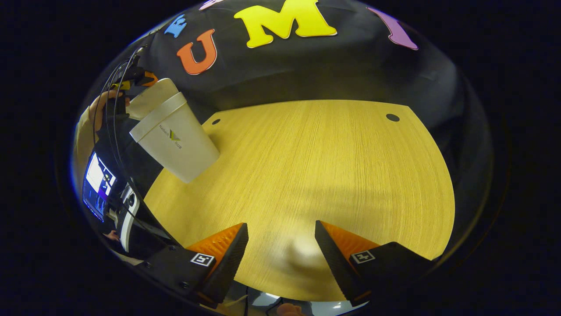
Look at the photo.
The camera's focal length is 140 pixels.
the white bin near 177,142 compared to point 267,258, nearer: point 267,258
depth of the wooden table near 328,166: 319mm
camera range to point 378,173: 267mm
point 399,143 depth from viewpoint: 297mm
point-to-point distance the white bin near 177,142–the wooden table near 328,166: 417mm
